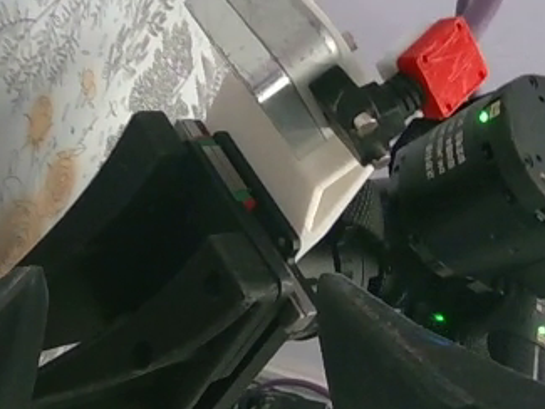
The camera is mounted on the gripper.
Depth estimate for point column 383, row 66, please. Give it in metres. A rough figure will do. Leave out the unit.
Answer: 0.17
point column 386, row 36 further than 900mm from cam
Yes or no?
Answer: no
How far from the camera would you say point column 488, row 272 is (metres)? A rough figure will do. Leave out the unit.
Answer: 0.25
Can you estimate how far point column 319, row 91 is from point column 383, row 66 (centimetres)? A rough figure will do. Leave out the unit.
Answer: 2
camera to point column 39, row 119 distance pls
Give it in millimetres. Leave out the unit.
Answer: 270
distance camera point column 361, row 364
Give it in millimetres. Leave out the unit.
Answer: 113
